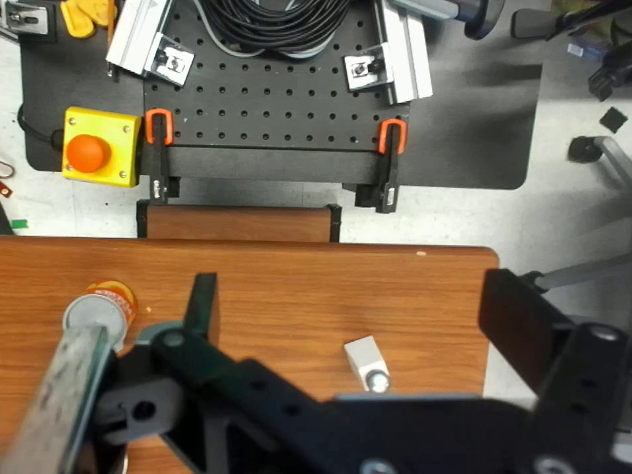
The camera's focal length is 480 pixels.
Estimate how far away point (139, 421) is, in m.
0.114
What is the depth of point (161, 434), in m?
0.116
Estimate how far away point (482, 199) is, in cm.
126.7
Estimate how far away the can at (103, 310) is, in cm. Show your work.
True size ≈ 6.2 cm
Edges: (76, 298), (131, 322)
Size in pixels = sqrt((131 - 76)^2 + (322 - 298)^2) = 60 px
Depth = focal length * true size / size in pixels = 480 * 6.2 / 60 = 49.6 cm
